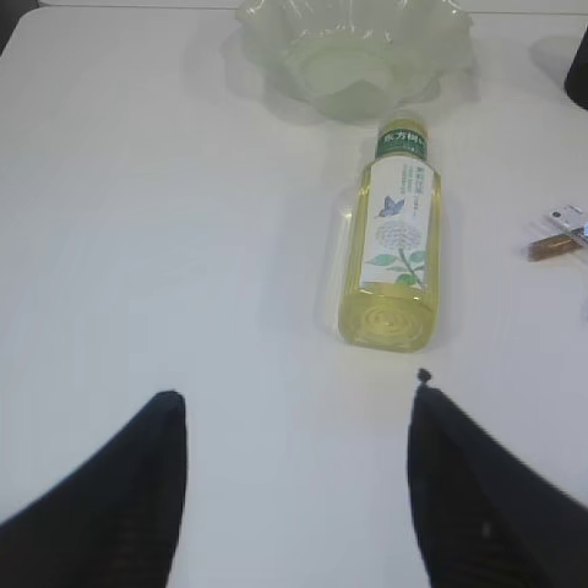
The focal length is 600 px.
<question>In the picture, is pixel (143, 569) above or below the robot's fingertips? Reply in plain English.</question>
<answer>In the picture, pixel (143, 569) is below the robot's fingertips.</answer>
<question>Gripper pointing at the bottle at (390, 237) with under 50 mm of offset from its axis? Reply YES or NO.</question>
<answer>NO</answer>
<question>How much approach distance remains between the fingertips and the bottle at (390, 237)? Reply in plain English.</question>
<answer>The fingertips would come level with the bottle at (390, 237) after a forward move of 27 cm.</answer>
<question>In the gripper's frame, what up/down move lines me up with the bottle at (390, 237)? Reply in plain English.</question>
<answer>The up/down offset of the bottle at (390, 237) from the tool axis, in gripper coordinates, is 4 cm down.</answer>
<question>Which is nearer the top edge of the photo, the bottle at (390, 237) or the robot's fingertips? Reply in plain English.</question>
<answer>The bottle at (390, 237) is closer to the top edge than the robot's fingertips.</answer>
